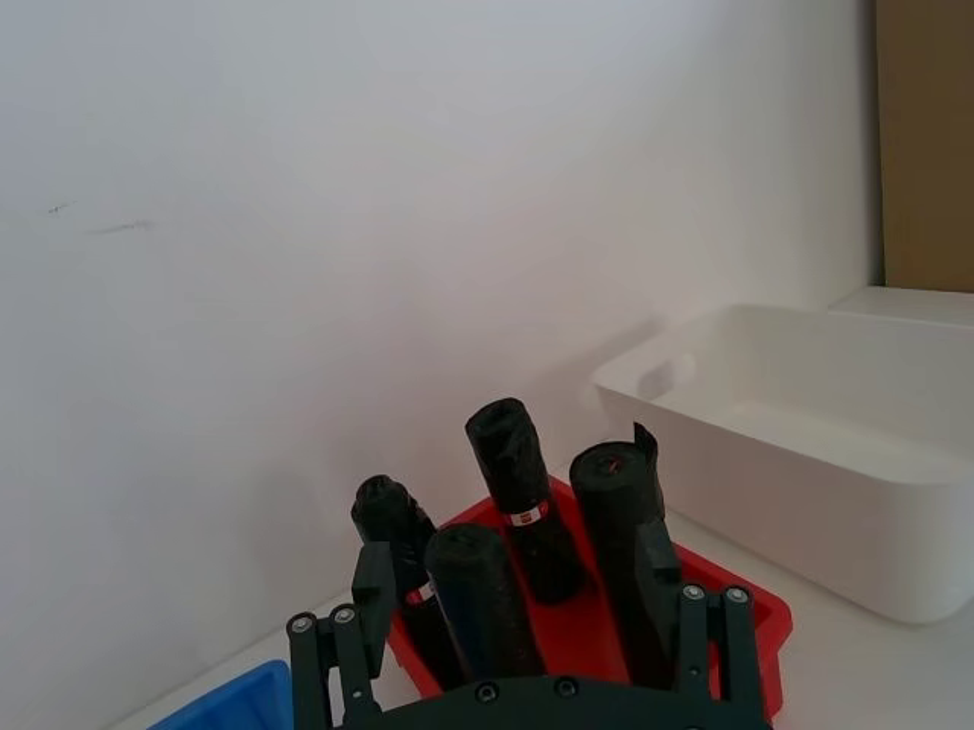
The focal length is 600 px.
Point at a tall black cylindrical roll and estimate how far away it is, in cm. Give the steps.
Location: (502, 434)
Edge pixels: (502, 511), (550, 492)
Size in the image = √((550 - 502)² + (511 - 492)²) = 52 px
Actual size ≈ 3.6 cm
Distance = focal length × actual size / size in the image = 600 × 3.6 / 52 = 41.5 cm
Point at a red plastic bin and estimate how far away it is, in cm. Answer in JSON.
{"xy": [576, 653], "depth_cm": 40.6}
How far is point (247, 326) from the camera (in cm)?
45.8
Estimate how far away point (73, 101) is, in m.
0.383
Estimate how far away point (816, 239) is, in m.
0.767
